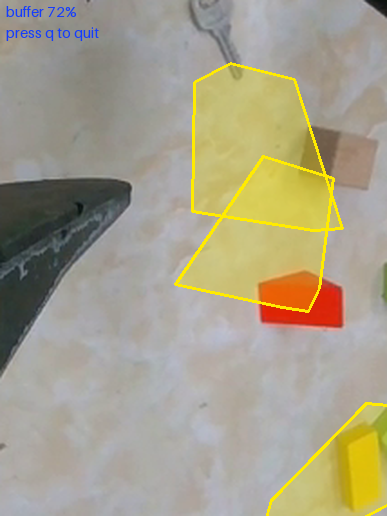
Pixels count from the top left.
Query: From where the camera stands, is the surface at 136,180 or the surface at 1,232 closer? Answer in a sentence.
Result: Of the surface at 1,232 and the surface at 136,180, the one nearer the lens is the surface at 1,232.
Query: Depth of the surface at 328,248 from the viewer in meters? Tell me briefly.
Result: The depth of the surface at 328,248 is 0.488 m.
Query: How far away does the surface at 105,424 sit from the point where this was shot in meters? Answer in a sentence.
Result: From the lens, the surface at 105,424 is about 0.445 m away.
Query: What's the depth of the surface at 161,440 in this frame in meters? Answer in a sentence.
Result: The surface at 161,440 lies at roughly 0.466 m from the camera.
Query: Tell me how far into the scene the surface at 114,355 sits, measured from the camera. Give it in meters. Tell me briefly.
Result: The depth at the surface at 114,355 is 0.436 m.
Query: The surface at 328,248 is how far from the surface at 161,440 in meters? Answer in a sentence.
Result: The direct distance between the surface at 161,440 and the surface at 328,248 works out to 0.148 m.
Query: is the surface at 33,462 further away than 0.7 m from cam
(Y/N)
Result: N
